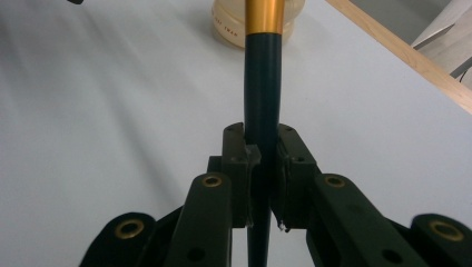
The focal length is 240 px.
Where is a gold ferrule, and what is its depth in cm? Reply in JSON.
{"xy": [259, 19], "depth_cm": 7.7}
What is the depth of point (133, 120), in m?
0.209
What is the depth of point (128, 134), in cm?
20.2
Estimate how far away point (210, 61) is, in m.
0.267
